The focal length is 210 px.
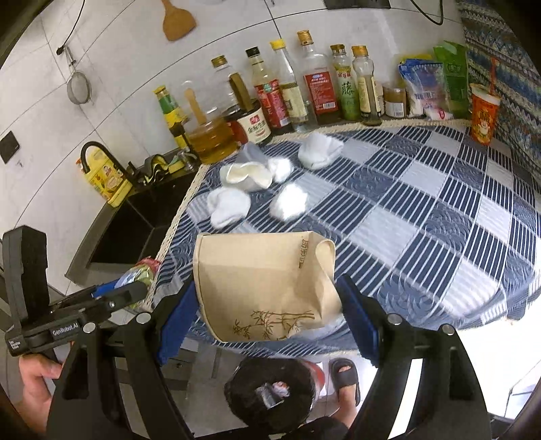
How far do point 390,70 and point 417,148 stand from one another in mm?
252

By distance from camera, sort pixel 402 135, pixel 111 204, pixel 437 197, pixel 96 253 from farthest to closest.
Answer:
pixel 111 204, pixel 96 253, pixel 402 135, pixel 437 197

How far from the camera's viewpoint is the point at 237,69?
437 mm

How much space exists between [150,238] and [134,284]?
714 mm

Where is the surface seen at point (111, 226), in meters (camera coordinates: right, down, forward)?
(-0.585, 0.007, 0.616)

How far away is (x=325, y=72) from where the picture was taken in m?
0.379

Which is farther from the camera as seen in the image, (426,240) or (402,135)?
(402,135)

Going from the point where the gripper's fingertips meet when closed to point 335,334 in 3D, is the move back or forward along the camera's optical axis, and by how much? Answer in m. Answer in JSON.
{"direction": "forward", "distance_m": 0.079}

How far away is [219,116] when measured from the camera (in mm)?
475

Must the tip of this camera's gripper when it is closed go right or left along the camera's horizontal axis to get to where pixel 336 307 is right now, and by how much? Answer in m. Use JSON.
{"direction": "right", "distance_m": 0.032}

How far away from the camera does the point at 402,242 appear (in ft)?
0.750

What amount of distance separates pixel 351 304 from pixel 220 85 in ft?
1.702

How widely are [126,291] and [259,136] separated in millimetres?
450

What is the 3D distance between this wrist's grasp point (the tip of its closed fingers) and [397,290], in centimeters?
16.7

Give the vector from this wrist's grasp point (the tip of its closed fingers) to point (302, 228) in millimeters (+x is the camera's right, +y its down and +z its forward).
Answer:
(49, -30, 173)

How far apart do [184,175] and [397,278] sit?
0.593 m

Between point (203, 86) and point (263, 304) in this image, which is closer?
point (263, 304)

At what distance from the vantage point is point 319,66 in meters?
0.378

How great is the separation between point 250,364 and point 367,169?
1.880 ft

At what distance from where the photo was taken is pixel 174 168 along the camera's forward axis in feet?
2.005

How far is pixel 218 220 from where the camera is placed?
0.321m

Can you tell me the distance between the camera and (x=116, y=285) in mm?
175

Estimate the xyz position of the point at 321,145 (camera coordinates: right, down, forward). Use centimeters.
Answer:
(9.5, -14.1, 34.3)

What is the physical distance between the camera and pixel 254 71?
1.334 ft

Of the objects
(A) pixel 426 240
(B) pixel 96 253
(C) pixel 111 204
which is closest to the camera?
(A) pixel 426 240

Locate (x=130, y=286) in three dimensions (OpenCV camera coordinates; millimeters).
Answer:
(-126, 56, 154)
